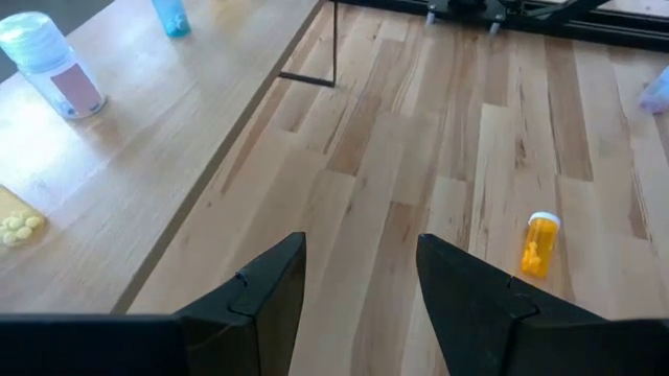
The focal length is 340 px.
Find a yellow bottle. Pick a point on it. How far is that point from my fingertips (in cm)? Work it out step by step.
Where the fingertips would meet: at (368, 249), depth: about 11.0 cm
Yellow bottle: at (545, 220), depth: about 33.8 cm
Forward = object depth - fingertip depth = 33.8 - 11.0 = 22.8 cm
Right of the fingertips: about 20.0 cm
Down from the fingertips: about 1.1 cm
Distance = sqrt(forward^2 + right^2 + down^2) = sqrt(22.8^2 + 20.0^2 + 1.1^2) = 30.3 cm
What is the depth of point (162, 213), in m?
0.201
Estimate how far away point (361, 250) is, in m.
0.344
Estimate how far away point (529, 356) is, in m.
0.056
